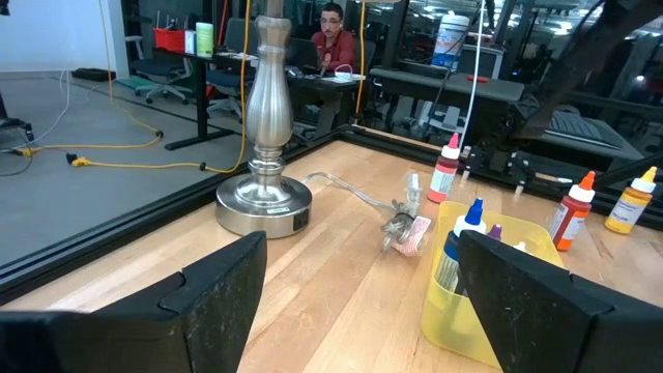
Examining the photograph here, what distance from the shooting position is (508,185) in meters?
0.699

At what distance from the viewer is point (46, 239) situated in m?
1.376

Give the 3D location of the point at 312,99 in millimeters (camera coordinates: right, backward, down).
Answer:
(-100, -1512, -405)

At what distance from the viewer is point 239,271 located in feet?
0.272

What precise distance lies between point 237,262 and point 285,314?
0.242 m

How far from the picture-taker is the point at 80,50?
334.4cm

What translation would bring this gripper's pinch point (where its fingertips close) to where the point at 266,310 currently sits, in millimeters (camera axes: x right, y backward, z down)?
(-72, -194, 90)

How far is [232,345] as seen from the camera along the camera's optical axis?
80 mm

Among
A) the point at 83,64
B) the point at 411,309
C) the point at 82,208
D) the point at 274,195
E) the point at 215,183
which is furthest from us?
the point at 83,64

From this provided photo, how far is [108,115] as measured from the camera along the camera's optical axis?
2.813m

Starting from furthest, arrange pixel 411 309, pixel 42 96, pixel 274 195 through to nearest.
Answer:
pixel 42 96 > pixel 274 195 > pixel 411 309

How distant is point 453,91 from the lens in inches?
38.53

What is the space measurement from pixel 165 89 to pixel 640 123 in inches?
152.00

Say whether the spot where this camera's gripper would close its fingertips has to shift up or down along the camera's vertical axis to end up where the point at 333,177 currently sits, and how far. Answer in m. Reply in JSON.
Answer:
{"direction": "up", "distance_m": 0.041}

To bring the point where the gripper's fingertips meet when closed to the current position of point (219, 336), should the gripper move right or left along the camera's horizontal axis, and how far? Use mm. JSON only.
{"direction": "left", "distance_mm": 35}

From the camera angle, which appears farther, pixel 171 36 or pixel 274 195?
pixel 171 36

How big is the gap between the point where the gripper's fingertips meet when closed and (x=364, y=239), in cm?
33.0

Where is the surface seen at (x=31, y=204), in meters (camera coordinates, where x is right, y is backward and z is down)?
(-1.444, -1.581, 0.070)

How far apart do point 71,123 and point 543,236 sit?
10.302 ft

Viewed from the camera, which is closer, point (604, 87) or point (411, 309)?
point (411, 309)

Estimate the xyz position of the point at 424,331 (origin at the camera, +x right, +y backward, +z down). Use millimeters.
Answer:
(81, -302, 128)

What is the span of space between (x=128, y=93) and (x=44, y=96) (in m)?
0.699

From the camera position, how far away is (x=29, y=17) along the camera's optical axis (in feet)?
9.929

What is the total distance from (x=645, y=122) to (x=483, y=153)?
1913 millimetres

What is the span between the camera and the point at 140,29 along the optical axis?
11.545 feet

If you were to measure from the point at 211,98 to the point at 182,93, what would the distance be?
37.5cm

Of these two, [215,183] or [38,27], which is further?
[38,27]
